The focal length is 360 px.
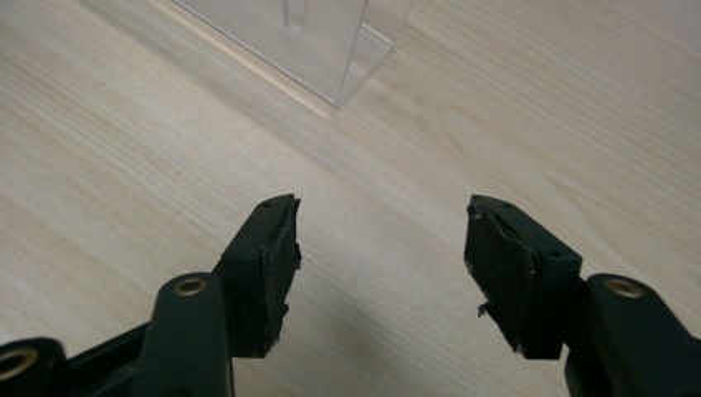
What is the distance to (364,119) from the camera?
17.8 centimetres

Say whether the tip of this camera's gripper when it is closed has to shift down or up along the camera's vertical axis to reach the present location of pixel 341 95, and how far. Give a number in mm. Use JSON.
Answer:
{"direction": "up", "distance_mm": 55}

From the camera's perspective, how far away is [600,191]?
0.647ft

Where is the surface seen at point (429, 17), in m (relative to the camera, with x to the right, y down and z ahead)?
(0.051, -0.117, 0.231)

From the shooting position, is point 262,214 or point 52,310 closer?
point 262,214

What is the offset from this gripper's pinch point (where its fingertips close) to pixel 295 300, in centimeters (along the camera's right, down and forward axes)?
(-2.9, 3.1, 1.9)

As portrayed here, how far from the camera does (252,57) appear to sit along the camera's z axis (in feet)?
0.59

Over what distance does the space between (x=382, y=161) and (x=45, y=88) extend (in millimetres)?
144

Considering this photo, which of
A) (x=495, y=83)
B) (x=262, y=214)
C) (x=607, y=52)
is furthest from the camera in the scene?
(x=607, y=52)

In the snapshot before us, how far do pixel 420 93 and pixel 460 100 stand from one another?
2.4 cm

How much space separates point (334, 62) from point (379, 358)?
0.12 metres

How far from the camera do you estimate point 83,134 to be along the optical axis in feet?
0.46

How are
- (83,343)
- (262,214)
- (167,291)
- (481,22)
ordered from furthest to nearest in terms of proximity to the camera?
(481,22) > (83,343) > (262,214) > (167,291)

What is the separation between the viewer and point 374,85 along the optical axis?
0.626 ft

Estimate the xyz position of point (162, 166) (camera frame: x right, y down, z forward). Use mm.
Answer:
(-74, -13, 142)

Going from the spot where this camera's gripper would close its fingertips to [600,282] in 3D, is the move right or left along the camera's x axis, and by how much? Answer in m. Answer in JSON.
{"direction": "right", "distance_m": 0.038}

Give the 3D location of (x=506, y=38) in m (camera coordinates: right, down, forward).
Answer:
(0.106, -0.108, 0.242)

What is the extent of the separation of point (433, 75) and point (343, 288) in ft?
0.44

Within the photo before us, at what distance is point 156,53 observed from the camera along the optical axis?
0.17m

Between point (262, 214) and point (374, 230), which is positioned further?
point (374, 230)

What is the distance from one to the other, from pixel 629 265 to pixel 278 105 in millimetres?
190

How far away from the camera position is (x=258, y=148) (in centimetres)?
15.6

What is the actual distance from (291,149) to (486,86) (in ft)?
0.42

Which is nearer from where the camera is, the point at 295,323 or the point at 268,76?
the point at 295,323

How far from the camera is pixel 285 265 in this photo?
84mm

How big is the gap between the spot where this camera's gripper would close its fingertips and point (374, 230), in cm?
4.1

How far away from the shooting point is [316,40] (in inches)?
5.92
